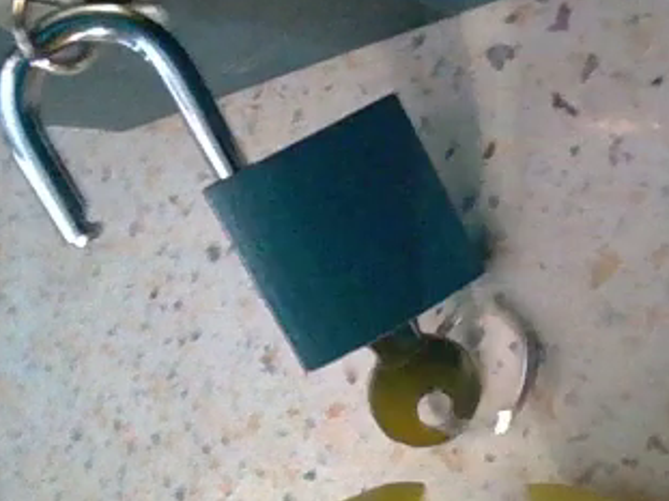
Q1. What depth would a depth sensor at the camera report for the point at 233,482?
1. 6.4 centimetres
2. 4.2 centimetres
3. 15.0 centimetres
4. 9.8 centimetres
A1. 3. 15.0 centimetres

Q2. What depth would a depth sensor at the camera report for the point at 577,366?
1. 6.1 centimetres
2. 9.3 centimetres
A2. 2. 9.3 centimetres

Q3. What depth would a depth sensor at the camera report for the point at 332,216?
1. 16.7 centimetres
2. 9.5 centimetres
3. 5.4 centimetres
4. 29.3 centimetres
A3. 2. 9.5 centimetres

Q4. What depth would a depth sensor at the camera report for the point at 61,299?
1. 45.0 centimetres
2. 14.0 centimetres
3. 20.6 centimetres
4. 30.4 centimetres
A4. 3. 20.6 centimetres

